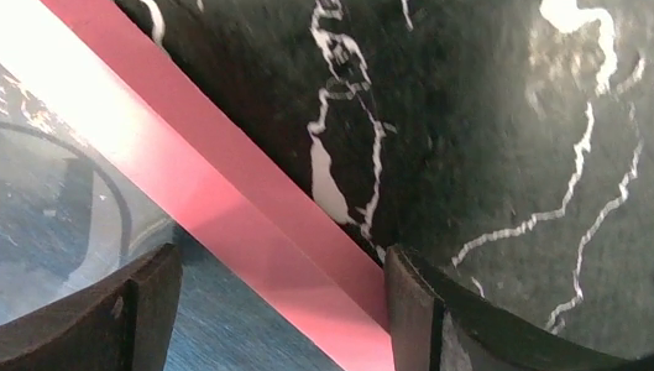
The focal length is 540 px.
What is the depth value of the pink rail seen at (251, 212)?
That's 0.130 meters.

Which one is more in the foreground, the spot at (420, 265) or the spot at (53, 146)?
The spot at (420, 265), by the look of it.

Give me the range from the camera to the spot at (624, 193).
Around 0.133 meters.

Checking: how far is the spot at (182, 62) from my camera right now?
The depth is 0.133 meters.

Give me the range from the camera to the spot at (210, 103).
That's 0.133 meters.

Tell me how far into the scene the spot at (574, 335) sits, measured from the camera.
Estimated at 0.160 meters.

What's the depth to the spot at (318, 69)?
It's 0.128 meters away.

